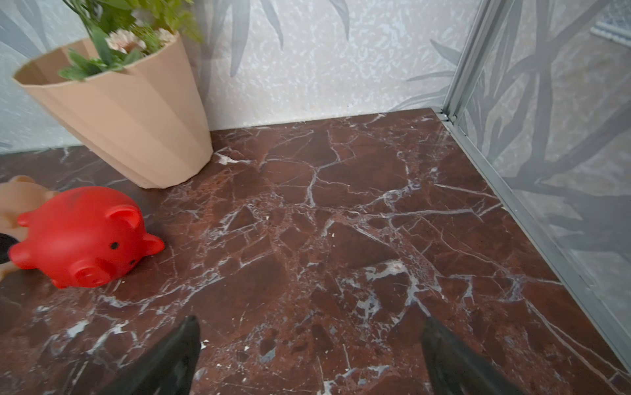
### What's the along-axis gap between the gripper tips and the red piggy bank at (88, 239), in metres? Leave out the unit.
0.130

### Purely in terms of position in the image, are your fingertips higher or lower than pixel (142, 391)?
higher

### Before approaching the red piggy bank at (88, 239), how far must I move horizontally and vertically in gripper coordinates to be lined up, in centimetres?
left by 23.8, then down by 5.5

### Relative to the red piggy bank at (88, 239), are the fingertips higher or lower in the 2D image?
lower

